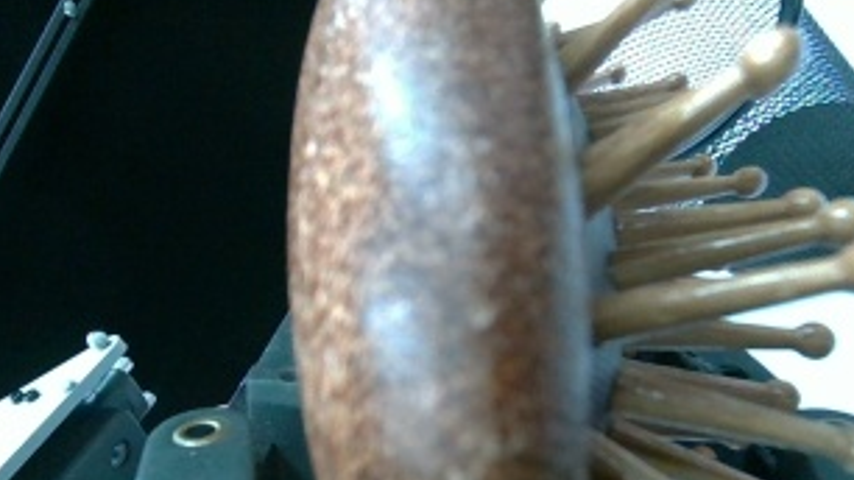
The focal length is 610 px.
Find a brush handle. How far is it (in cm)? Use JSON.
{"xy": [436, 213], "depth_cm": 5.1}
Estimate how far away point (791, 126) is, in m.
0.254
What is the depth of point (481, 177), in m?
0.051
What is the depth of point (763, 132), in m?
0.264
